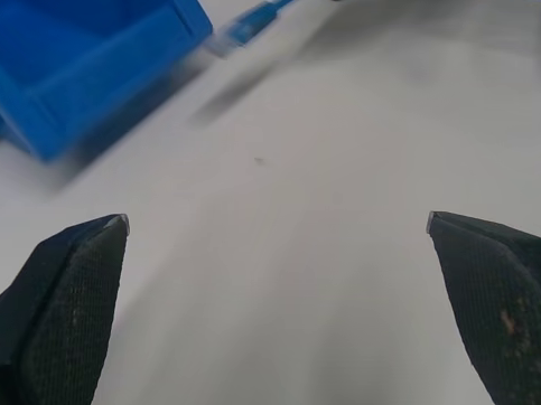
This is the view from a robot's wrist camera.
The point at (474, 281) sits 3.4 in from the camera.
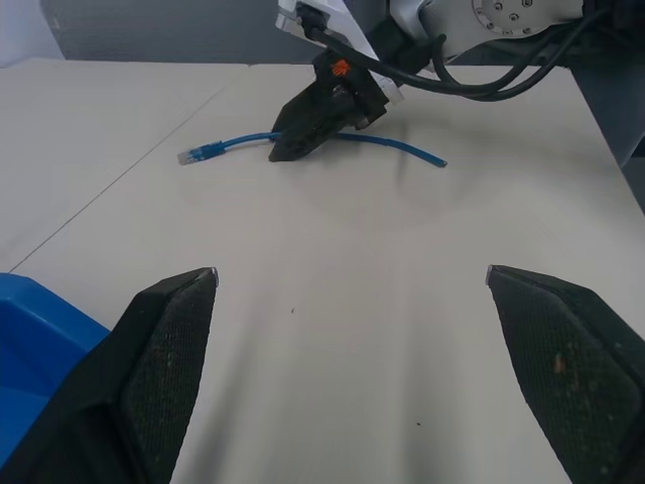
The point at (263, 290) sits 9.1 in from the camera.
